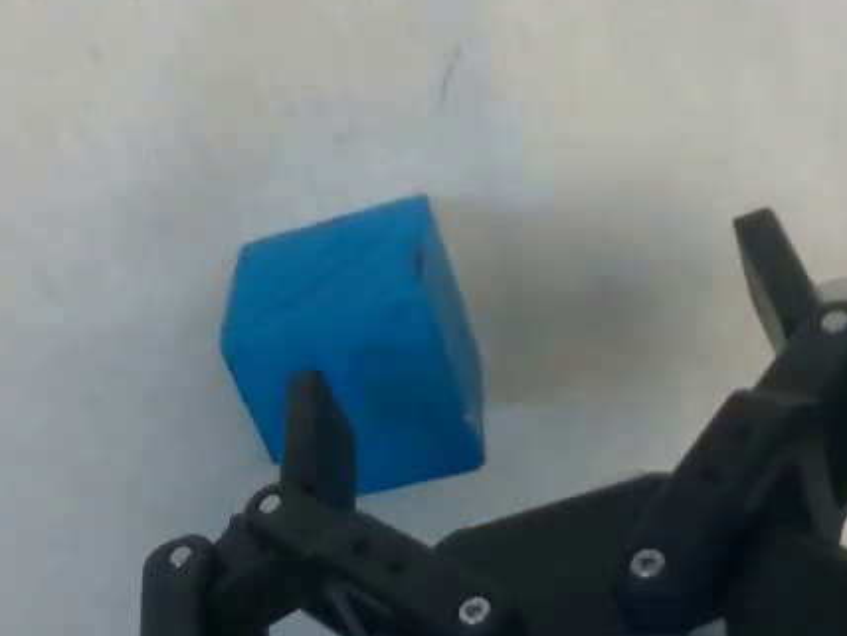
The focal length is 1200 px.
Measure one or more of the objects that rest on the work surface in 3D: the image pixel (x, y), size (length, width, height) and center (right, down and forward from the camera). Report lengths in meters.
blue cube: [369, 300]; [0.049, 0.048, 0.054]; [-0.014, 0.005, 0.287] m

